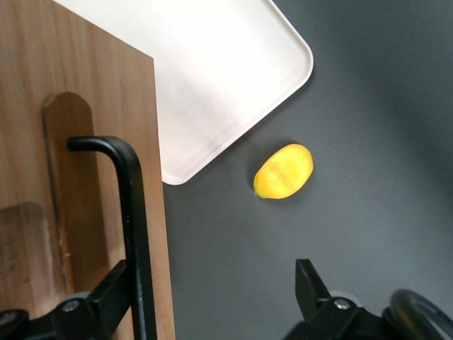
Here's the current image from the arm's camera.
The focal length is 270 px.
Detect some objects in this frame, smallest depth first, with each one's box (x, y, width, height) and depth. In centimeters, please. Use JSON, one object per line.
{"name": "wooden box", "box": [0, 0, 175, 339], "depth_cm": 12.8}
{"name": "yellow lemon", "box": [253, 144, 61, 55], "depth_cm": 33.8}
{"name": "white tray", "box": [57, 0, 256, 185], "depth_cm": 36.9}

